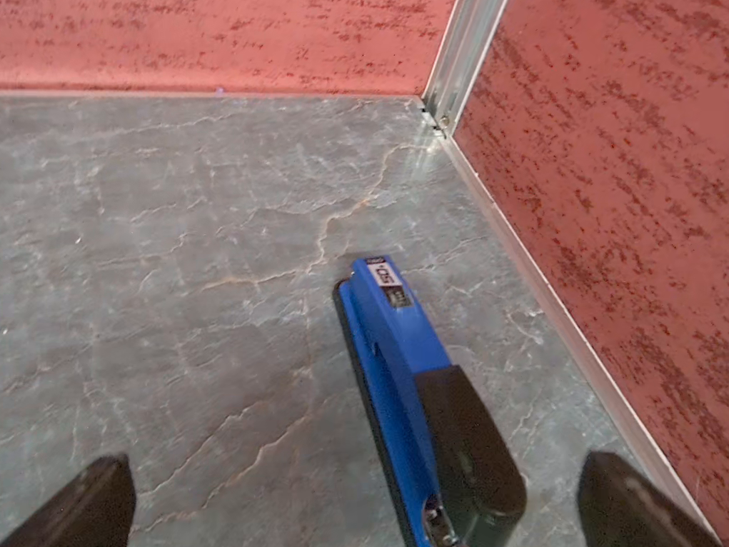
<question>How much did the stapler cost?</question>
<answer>I can't tell from the photo how much the stapler cost.</answer>
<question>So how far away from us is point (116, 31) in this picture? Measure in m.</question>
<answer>0.373 meters</answer>
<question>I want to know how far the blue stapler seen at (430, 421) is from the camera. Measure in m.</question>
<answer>0.217 meters</answer>
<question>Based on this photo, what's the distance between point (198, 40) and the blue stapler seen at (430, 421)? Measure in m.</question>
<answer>0.358 meters</answer>
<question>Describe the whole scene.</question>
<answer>A blue and black stapler lies on a grey, marble-patterned surface. Reddish panels with darker speckles stand along the back and right side, meeting at a metal corner strip. Two dark, blurry gripper fingers show at the bottom edge of the view.</answer>
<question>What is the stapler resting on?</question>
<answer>The stapler is resting on a grey surface with a marble-like pattern.</answer>
